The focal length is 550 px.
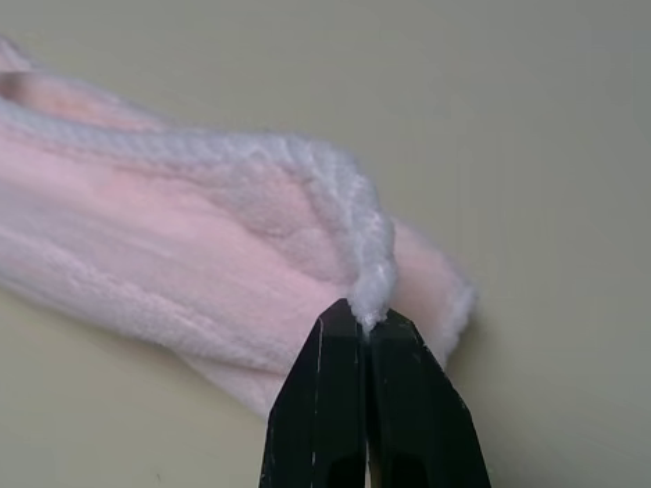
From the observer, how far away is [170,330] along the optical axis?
0.570ft

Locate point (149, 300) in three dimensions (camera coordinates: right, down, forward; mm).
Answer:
(-58, 18, 178)

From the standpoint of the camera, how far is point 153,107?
29.9 cm

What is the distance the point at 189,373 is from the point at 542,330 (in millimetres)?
151

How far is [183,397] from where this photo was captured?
0.700 ft

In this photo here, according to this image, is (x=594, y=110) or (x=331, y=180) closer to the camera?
(x=331, y=180)

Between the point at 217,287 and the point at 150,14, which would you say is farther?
the point at 150,14

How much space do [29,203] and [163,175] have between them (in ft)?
0.185

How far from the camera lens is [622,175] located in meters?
0.289

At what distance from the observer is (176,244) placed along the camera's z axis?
179 mm

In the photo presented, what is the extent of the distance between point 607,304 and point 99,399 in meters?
0.221

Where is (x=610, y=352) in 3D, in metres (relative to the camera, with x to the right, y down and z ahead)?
(0.121, 0.046, 0.234)

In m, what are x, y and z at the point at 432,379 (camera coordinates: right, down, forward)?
(0.019, 0.024, 0.096)

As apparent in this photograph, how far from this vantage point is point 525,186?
28.1 cm

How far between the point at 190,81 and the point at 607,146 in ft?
0.754

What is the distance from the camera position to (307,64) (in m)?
0.324

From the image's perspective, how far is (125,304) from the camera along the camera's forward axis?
0.180 meters

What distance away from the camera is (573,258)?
25.9 cm

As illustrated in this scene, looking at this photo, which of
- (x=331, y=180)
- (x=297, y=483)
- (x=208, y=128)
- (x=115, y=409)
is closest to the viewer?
(x=297, y=483)

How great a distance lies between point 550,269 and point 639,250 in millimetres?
46

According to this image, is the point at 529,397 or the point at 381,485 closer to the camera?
the point at 381,485

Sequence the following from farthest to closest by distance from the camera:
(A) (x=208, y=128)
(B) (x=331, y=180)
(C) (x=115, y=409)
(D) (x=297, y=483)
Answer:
(A) (x=208, y=128) > (C) (x=115, y=409) > (B) (x=331, y=180) > (D) (x=297, y=483)

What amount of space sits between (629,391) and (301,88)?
0.724 ft
